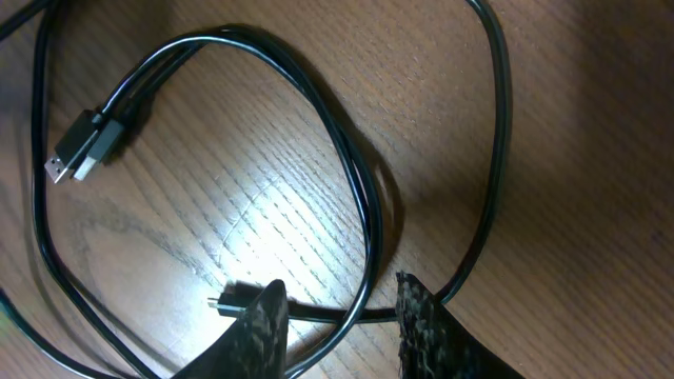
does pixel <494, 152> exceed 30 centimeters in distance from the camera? Nope
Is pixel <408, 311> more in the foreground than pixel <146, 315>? Yep
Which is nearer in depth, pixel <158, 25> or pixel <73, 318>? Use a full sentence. Pixel <158, 25> and pixel <73, 318> differ in depth, and the closer of them is pixel <158, 25>.
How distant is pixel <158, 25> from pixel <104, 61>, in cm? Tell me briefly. Straight-line distance, pixel <104, 61> to pixel <158, 25>: 3.4 centimeters.
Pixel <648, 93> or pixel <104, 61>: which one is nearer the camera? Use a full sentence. From the camera's viewpoint, the closer of pixel <648, 93> and pixel <104, 61> is pixel <648, 93>.
